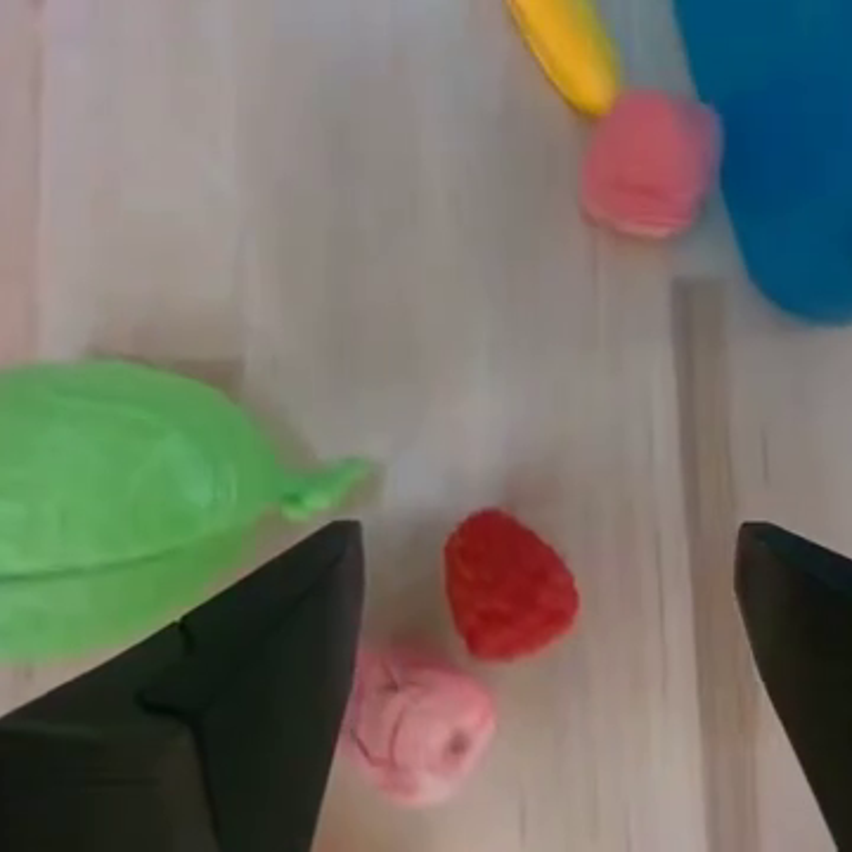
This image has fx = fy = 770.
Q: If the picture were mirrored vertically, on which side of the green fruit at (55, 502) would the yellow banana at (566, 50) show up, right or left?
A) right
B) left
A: A
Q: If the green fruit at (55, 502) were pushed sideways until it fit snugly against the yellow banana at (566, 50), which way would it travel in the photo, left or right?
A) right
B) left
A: A
